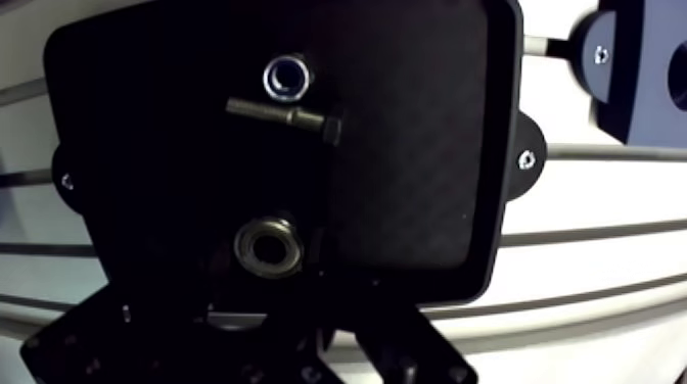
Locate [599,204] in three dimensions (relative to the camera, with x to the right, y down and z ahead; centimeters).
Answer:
(14.4, 0.1, 18.2)

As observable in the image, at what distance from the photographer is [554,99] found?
0.513 ft

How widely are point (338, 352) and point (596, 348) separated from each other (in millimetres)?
187

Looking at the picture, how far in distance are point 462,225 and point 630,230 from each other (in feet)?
0.40

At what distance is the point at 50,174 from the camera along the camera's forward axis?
17.8cm

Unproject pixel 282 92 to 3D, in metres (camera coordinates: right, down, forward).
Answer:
(-0.021, -0.041, 0.142)

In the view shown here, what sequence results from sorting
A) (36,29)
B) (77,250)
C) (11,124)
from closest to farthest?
(36,29) < (11,124) < (77,250)

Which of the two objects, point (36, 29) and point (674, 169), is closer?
point (36, 29)

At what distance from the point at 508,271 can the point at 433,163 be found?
0.09 meters

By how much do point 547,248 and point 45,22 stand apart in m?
0.29

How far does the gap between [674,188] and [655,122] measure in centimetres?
8.1

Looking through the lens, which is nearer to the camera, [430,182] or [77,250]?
[430,182]

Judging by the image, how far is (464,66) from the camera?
0.15 m

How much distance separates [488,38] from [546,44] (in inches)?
1.40

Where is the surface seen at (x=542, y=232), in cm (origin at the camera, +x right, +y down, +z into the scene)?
(11.0, 1.6, 19.3)

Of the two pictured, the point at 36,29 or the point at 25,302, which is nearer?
the point at 36,29

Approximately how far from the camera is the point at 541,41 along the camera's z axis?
5.85 inches

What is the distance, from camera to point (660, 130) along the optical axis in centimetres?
13.5

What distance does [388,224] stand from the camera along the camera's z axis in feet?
0.59

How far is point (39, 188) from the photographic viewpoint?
0.18m

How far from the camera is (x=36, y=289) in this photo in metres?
0.21

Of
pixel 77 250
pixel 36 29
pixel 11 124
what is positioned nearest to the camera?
pixel 36 29

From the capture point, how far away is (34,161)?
170mm
